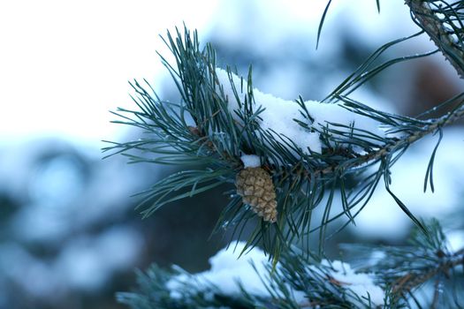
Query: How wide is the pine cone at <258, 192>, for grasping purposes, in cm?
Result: The width across the pine cone at <258, 192> works out to 2.6 centimeters.
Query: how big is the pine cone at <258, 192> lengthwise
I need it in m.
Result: Taking its longest dimension, the pine cone at <258, 192> measures about 0.046 meters.
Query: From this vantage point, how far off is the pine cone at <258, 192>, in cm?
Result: Measured from the camera, the pine cone at <258, 192> is 70.7 centimeters away.
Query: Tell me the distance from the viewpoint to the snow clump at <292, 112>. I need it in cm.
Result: The estimated depth of the snow clump at <292, 112> from the camera is 74.0 centimeters.
